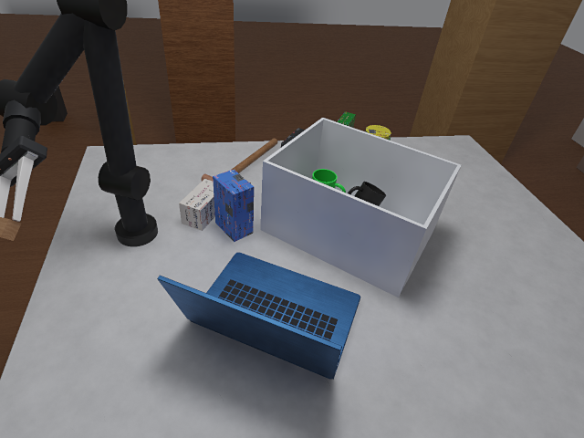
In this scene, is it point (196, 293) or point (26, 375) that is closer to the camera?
point (196, 293)

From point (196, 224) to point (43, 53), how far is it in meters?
0.498

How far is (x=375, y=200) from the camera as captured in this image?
1.045m

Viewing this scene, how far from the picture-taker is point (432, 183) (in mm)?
1046

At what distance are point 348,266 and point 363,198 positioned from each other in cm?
20.1

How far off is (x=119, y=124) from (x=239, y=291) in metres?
0.437

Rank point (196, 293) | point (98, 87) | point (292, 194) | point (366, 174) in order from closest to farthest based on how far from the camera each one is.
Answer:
1. point (196, 293)
2. point (98, 87)
3. point (292, 194)
4. point (366, 174)

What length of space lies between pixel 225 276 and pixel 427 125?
2.175m

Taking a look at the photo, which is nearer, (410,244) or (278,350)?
(278,350)

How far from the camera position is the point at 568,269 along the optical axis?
1046mm

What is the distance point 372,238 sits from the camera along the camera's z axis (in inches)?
34.36

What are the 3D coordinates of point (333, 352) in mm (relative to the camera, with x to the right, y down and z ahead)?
(64, 207, 606)

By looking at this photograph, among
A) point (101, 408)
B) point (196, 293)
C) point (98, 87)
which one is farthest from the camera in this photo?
point (98, 87)

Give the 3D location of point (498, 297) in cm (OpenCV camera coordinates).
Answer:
(50.3, 19.0, 95.3)

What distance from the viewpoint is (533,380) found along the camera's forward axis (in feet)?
2.593

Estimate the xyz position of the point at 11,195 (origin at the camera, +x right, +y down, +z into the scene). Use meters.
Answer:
(-1.470, -0.122, 2.050)

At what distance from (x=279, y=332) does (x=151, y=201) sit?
669 mm

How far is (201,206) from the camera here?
101.2 centimetres

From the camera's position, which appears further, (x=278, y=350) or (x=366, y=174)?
(x=366, y=174)

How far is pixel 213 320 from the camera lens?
748 mm

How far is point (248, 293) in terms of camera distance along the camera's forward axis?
34.92 inches

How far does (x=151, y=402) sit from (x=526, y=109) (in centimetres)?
263.7

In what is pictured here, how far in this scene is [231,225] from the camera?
0.999 m
